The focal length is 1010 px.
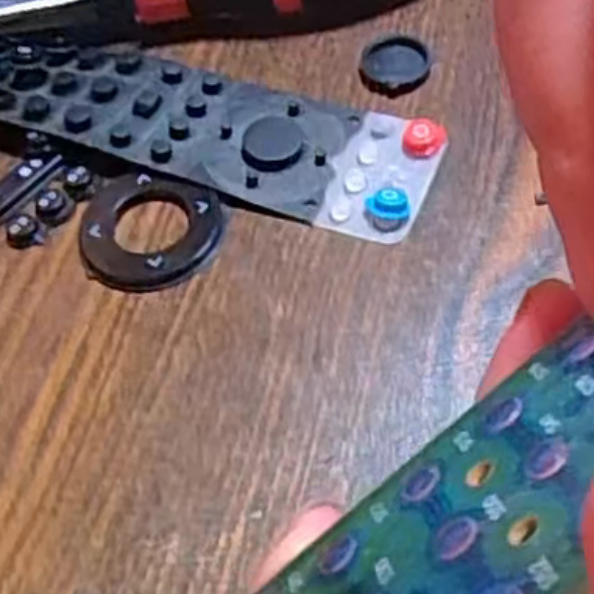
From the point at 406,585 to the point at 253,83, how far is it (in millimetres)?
188

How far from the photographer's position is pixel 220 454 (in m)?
0.213

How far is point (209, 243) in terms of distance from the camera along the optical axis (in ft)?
0.791

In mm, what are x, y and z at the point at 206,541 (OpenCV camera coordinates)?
(-17, 47, 204)

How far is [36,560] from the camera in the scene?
0.207 meters

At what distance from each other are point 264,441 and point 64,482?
0.041 metres

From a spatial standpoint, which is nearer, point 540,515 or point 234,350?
point 540,515

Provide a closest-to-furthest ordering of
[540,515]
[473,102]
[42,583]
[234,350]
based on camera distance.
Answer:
[540,515] → [42,583] → [234,350] → [473,102]

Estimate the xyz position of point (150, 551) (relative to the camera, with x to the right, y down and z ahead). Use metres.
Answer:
(-0.028, 0.049, 0.205)

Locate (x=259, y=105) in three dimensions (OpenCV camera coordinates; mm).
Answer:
(-10, -50, 261)

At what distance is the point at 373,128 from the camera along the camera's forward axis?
254mm

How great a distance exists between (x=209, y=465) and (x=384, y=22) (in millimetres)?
133

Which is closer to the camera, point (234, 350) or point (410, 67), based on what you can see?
point (234, 350)

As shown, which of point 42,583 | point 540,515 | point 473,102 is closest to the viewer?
point 540,515

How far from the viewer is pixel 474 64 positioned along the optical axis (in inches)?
10.35

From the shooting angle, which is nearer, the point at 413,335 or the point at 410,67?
the point at 413,335

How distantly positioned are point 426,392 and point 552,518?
0.387ft

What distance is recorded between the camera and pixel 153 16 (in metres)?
0.275

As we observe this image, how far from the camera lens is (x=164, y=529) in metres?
0.207

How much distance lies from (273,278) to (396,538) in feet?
0.426

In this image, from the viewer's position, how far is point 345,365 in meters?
0.221

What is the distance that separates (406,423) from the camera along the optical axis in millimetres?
211

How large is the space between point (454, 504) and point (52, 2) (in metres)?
0.208
